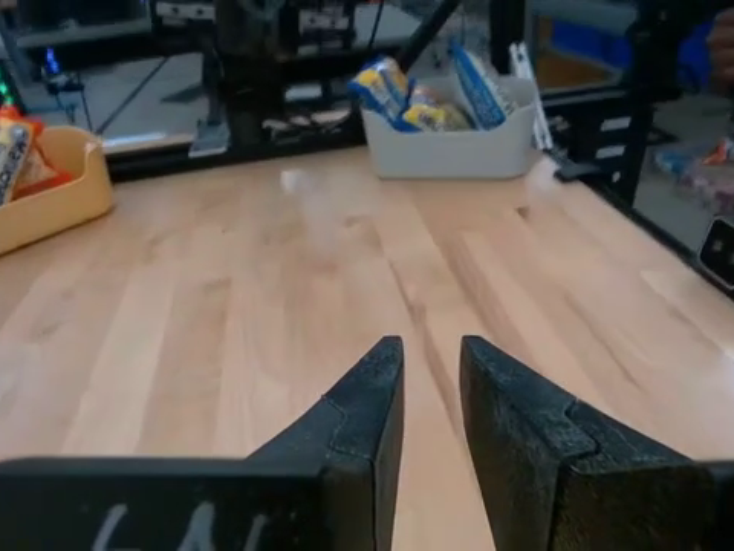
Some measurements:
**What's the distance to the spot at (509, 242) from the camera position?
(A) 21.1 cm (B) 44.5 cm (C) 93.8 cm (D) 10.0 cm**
(B) 44.5 cm

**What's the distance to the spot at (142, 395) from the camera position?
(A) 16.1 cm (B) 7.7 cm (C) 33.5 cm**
(C) 33.5 cm

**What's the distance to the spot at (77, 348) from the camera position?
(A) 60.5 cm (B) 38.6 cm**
(B) 38.6 cm

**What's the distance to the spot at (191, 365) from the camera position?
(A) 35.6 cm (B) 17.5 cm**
(A) 35.6 cm

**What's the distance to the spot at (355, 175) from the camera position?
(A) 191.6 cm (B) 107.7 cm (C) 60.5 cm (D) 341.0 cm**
(C) 60.5 cm

